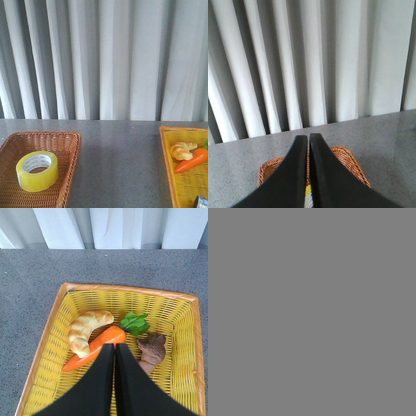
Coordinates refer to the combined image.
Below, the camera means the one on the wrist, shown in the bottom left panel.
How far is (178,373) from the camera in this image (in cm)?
40.0

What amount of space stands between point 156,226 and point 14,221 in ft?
1.185

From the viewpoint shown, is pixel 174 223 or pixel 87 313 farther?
pixel 174 223

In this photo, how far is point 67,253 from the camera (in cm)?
58.3

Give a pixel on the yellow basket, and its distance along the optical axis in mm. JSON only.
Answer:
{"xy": [125, 290], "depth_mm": 440}

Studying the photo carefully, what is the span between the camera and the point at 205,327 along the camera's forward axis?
461 millimetres

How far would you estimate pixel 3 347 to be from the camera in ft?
1.560

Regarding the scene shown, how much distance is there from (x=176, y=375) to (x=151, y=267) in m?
0.273

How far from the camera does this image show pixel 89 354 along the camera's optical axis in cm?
41.1

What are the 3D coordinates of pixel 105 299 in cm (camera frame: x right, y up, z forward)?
(0.2, 2.7, 46.2)

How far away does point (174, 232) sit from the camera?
51.2 centimetres

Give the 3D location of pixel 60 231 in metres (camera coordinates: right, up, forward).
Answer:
(-0.109, 0.201, 0.535)

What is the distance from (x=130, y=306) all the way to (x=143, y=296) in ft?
0.133

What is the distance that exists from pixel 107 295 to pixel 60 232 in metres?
0.218

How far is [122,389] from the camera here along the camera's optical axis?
0.074 m

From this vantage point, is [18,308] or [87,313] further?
[18,308]

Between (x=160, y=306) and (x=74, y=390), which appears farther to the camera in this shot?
(x=160, y=306)

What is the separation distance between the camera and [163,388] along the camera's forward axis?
16.03 inches
